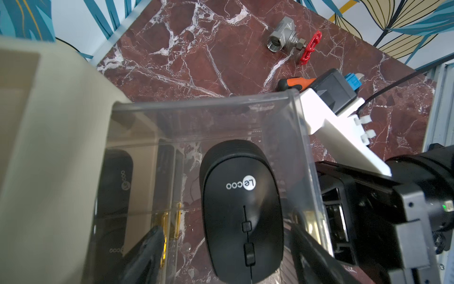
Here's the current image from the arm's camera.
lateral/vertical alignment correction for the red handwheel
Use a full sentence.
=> Aligning the claw with the red handwheel in the gripper's own frame takes 18.2 centimeters right and 11.1 centimeters up.
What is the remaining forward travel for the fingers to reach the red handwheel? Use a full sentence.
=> The remaining forward travel before the fingers are even with the red handwheel is 31.6 centimeters.
